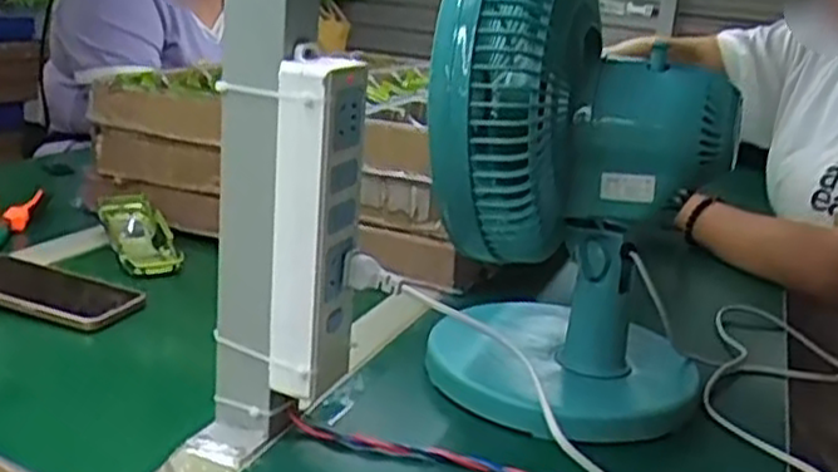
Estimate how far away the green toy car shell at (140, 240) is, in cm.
87.4
